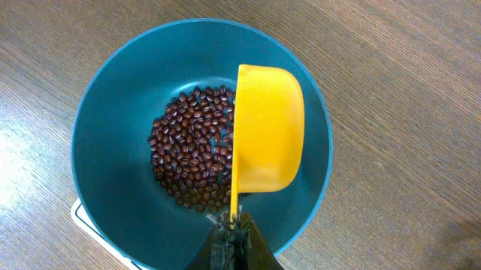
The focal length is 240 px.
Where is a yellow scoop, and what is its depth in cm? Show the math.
Pixel: (269, 101)
Endpoints: (233, 142), (302, 145)
Size in the image = sqrt((302 - 233)^2 + (145 - 142)^2) = 69 px
Physical size ≈ 3.2 cm
Distance = focal length * physical size / size in the image = 240 * 3.2 / 69 = 11.1 cm
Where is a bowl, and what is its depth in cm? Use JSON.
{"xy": [188, 53], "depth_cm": 19.0}
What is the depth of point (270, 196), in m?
0.203
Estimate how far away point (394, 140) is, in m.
0.257
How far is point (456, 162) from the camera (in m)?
0.253
